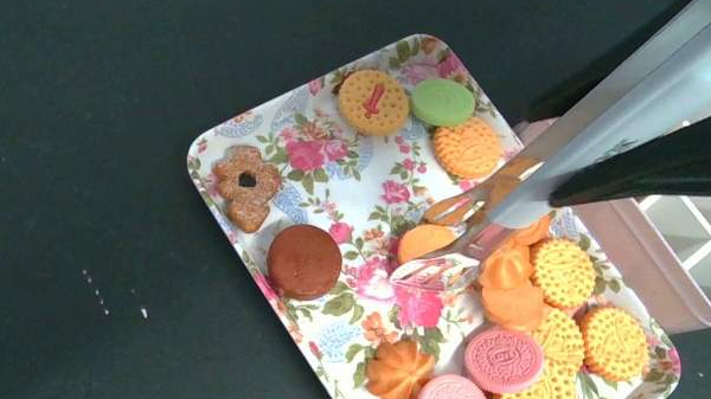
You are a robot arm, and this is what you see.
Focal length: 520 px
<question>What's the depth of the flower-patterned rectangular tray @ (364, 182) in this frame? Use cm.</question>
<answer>33.9cm</answer>
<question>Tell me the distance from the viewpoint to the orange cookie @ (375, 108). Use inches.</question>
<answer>13.4in</answer>
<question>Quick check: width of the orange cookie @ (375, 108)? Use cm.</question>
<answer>4.8cm</answer>
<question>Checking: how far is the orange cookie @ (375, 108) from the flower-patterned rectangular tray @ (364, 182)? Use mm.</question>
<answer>50mm</answer>
